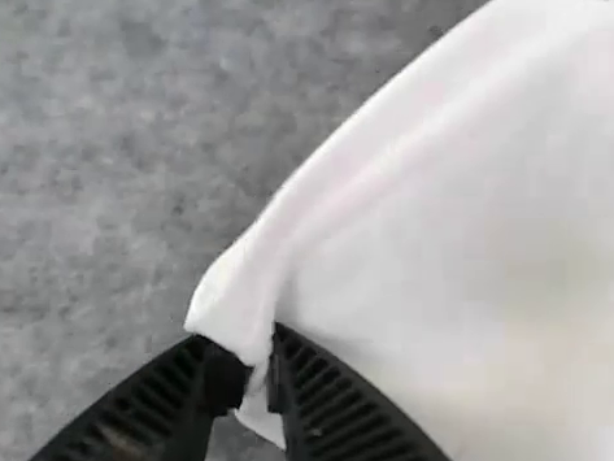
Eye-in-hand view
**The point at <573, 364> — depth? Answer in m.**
about 0.138 m

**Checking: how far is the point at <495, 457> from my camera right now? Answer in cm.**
about 13.7 cm

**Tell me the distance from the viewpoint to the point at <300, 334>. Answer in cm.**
about 12.7 cm

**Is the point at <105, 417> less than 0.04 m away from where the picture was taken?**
no

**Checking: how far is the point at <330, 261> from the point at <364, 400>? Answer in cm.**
about 3.3 cm

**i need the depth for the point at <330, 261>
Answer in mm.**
about 126 mm

